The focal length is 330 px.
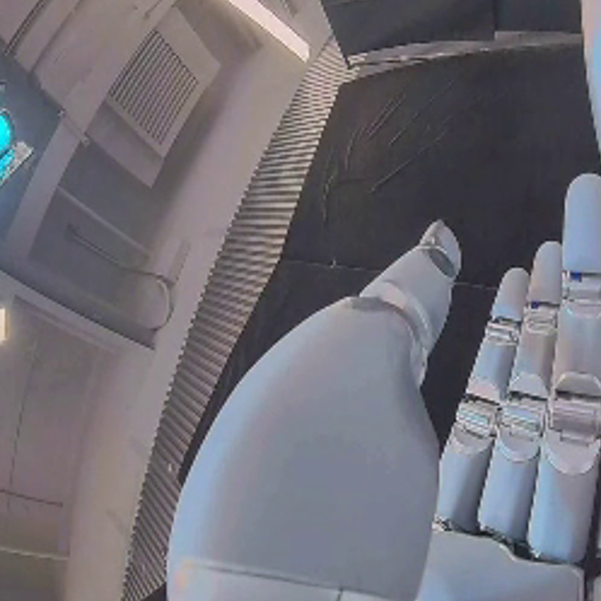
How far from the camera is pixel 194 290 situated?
162.2cm

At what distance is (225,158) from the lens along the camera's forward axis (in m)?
1.90

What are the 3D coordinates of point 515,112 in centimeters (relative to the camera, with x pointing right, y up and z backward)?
(60.9, 48.6, -79.0)

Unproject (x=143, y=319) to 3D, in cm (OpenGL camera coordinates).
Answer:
(-85.6, -6.6, -174.0)

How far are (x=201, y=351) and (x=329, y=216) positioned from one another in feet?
2.38

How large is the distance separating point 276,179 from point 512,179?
1061 millimetres

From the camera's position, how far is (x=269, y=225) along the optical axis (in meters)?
1.42

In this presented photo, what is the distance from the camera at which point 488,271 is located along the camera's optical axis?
0.69 metres

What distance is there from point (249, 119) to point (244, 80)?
437 millimetres

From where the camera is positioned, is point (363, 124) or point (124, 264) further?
point (124, 264)

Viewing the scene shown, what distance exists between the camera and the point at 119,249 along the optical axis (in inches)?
72.80

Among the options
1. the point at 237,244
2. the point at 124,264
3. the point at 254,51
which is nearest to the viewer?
the point at 237,244

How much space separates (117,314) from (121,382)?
0.31 metres

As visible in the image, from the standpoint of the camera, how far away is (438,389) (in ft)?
2.20

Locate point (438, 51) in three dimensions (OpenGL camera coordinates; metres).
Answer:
(0.488, 0.824, -1.114)

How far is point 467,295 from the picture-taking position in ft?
2.33

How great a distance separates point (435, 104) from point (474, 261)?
0.56 metres

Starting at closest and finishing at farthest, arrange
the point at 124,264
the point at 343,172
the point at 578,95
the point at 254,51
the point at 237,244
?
the point at 578,95 < the point at 343,172 < the point at 237,244 < the point at 124,264 < the point at 254,51

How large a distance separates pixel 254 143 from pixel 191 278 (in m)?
0.68

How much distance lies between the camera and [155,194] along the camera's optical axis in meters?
1.97

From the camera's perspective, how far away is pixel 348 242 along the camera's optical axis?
1058mm

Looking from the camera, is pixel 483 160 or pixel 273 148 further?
pixel 273 148

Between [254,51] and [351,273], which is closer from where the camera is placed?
[351,273]
